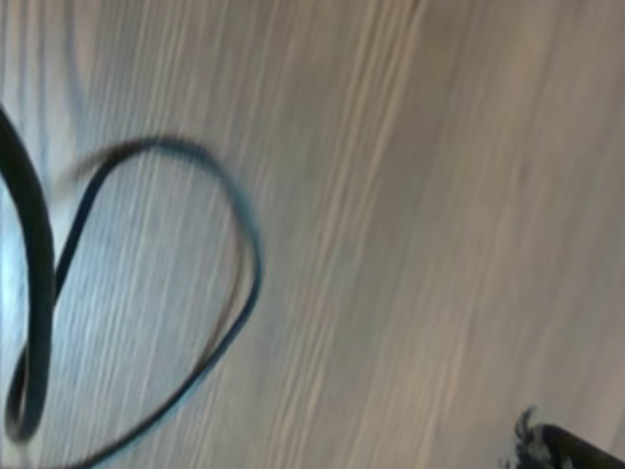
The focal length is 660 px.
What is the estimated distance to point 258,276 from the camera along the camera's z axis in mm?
327

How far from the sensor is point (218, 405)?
0.343 meters

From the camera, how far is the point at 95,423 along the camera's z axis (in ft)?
0.988

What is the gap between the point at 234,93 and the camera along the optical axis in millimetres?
283

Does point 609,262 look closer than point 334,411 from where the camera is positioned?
No

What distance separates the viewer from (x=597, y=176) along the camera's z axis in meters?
0.471

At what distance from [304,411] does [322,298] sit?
0.072 meters

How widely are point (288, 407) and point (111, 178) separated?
17.9 centimetres

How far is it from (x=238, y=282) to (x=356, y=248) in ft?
0.241

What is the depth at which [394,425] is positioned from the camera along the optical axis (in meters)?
0.440

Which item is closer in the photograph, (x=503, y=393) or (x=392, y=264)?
(x=392, y=264)

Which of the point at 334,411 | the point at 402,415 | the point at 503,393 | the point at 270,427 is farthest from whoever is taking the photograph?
the point at 503,393

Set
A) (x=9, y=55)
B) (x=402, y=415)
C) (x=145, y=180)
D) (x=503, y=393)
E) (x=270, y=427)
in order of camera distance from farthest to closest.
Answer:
(x=503, y=393), (x=402, y=415), (x=270, y=427), (x=145, y=180), (x=9, y=55)

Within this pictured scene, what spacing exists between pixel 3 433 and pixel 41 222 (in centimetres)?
10.0

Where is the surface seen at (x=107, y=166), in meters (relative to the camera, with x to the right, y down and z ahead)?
(-0.084, -0.028, 0.259)

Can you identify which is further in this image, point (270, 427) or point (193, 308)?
point (270, 427)

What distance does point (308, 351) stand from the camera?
368 millimetres

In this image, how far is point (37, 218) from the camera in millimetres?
249

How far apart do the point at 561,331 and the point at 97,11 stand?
0.416 meters

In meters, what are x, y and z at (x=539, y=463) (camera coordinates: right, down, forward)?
(0.031, 0.032, 0.097)

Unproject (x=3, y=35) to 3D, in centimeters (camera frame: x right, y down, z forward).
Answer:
(-11.1, -7.2, 21.8)

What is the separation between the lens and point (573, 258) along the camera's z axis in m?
0.492
